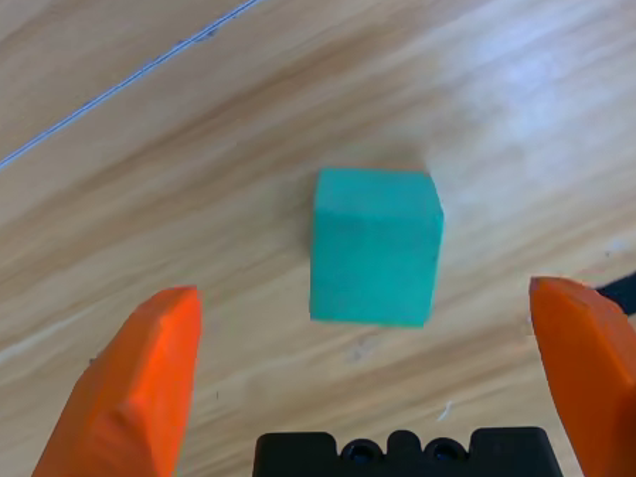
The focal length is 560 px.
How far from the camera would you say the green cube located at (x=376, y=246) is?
The green cube located at (x=376, y=246) sits about 17.2 cm away.

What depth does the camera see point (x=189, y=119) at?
Around 20.0 cm.

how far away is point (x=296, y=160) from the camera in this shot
Its depth is about 20.4 cm.

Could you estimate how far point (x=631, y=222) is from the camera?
Somewhere near 20.5 cm.

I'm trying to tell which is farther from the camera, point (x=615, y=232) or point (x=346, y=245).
Probably point (x=615, y=232).

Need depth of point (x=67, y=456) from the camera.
The camera is 8.4 cm from point (x=67, y=456).

